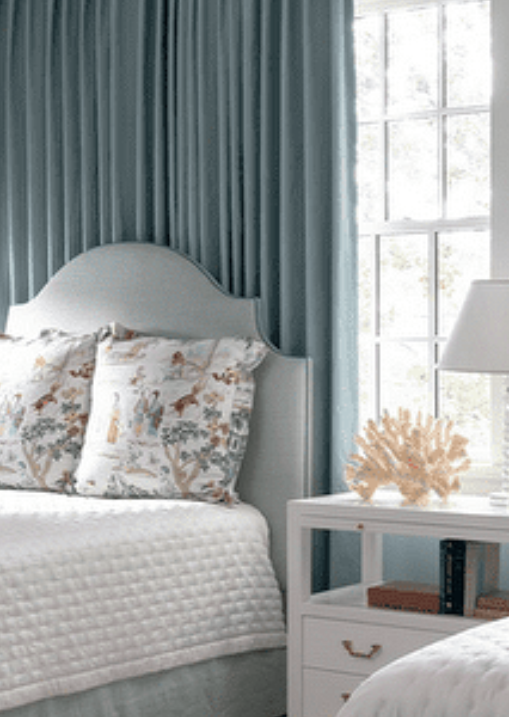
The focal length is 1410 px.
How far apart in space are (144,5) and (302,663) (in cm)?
223

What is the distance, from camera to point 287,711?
3.83 metres

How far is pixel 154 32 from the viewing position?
467 centimetres

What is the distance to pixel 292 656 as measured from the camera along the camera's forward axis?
374 cm

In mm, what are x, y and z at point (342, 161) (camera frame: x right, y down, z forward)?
(264, -588, 4204)

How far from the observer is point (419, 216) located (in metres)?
4.31

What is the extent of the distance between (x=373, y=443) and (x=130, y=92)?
1701 millimetres

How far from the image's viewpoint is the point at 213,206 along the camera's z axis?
179 inches

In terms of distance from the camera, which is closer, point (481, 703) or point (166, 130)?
point (481, 703)

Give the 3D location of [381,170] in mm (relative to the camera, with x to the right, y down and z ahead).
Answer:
(395, -585, 4388)

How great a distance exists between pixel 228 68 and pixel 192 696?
6.39 feet

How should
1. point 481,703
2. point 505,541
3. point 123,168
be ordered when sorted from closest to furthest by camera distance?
point 481,703 → point 505,541 → point 123,168

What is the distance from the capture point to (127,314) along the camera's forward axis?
465 cm

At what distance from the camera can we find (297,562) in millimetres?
3795

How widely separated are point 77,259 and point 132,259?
253mm

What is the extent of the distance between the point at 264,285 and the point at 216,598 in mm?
1022

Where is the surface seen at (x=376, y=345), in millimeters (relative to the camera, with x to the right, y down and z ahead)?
(380, -41, 4394)

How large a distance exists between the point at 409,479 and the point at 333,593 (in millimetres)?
429

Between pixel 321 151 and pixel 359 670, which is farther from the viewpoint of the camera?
pixel 321 151

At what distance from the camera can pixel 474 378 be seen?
4139mm

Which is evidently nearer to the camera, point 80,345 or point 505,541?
point 505,541

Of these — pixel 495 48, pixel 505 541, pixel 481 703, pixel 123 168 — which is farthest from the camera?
pixel 123 168

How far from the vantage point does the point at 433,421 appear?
3.74 meters
